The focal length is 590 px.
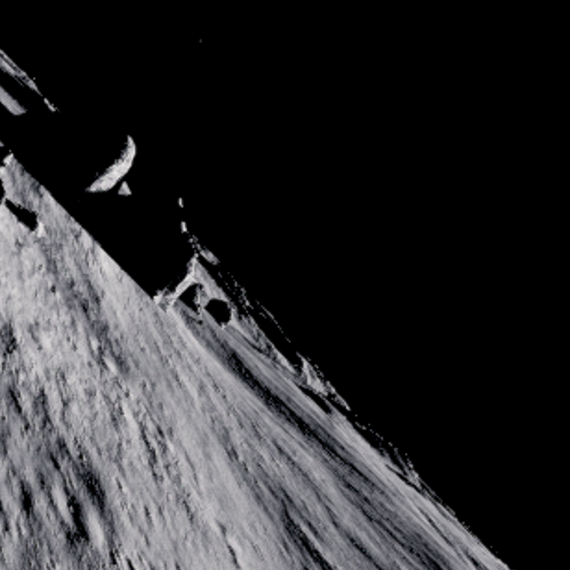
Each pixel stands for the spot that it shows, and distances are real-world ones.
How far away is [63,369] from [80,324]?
6.19 metres

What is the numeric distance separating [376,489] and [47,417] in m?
76.2

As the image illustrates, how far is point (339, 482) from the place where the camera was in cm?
6866

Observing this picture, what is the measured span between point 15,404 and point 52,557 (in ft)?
15.3

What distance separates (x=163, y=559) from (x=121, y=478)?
278 cm

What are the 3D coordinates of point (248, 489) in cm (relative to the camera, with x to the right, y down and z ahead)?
(-230, 1076, 3463)

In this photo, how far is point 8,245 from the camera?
24774 millimetres

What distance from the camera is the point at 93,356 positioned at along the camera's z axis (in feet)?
87.5

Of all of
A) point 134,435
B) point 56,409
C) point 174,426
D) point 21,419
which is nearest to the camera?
point 21,419

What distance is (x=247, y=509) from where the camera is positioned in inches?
1242

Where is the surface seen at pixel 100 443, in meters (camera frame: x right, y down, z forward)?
(-6.41, 5.30, 20.69)

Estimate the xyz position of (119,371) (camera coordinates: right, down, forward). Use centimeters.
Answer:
(-816, 406, 2891)

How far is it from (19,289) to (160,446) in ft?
30.0

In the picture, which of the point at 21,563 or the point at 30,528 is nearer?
the point at 21,563

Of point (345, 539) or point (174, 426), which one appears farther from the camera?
point (345, 539)

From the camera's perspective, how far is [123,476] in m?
20.5

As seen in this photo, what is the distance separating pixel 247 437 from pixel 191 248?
51.5ft

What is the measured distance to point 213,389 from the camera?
46678 millimetres

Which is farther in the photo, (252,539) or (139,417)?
(252,539)

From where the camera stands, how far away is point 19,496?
1381 cm

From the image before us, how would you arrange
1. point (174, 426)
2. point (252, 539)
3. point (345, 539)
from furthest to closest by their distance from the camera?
point (345, 539)
point (174, 426)
point (252, 539)

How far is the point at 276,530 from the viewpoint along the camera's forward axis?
3333 cm

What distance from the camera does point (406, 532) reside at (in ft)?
234
